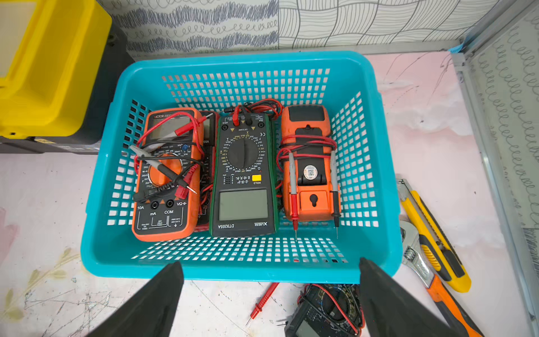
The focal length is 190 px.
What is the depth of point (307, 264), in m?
0.201
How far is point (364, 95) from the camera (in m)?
0.246
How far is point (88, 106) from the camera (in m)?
0.231
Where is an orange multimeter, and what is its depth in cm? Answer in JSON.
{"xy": [165, 214], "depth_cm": 23.1}
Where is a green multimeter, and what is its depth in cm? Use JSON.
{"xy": [244, 200], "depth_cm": 24.5}
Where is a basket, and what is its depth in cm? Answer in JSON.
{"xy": [330, 79], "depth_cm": 28.0}
